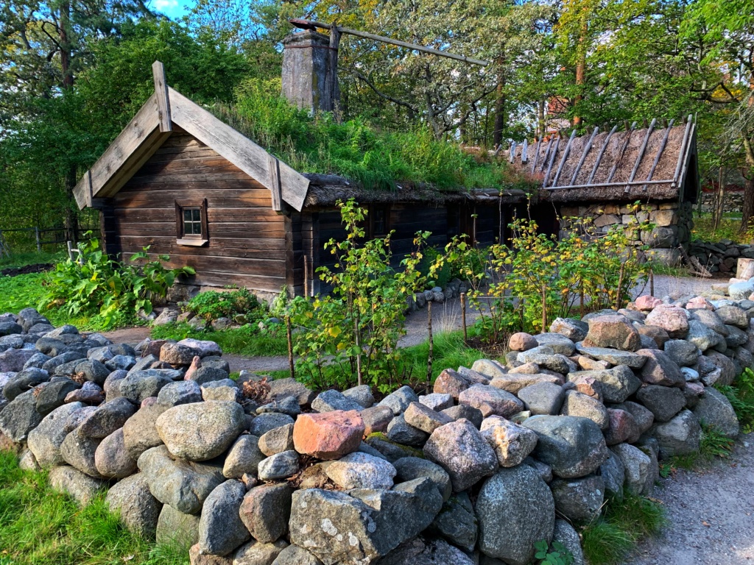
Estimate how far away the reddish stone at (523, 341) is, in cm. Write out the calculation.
Edges: (508, 343), (538, 343)
Physical size ≈ 27.0 cm
Size in pixels = 538 - 508 = 30 px
Focal length ≈ 530 px
Distance = focal length × physical size / size in pixels = 530 × 27.0 / 30 = 477.0 cm
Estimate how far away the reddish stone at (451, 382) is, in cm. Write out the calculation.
Edges: (443, 370), (467, 388)
Physical size ≈ 22.1 cm
Size in pixels = √((467 - 443)² + (388 - 370)²) = 30 px
Distance = focal length × physical size / size in pixels = 530 × 22.1 / 30 = 390.4 cm
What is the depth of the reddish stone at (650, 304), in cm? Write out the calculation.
Edges: (634, 303), (662, 303)
Physical size ≈ 31.1 cm
Size in pixels = 662 - 634 = 28 px
Distance = focal length × physical size / size in pixels = 530 × 31.1 / 28 = 588.7 cm
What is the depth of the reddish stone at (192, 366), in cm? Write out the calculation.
Edges: (199, 356), (186, 380)
Physical size ≈ 21.6 cm
Size in pixels = √((199 - 186)² + (380 - 356)²) = 27 px
Distance = focal length × physical size / size in pixels = 530 × 21.6 / 27 = 424.0 cm
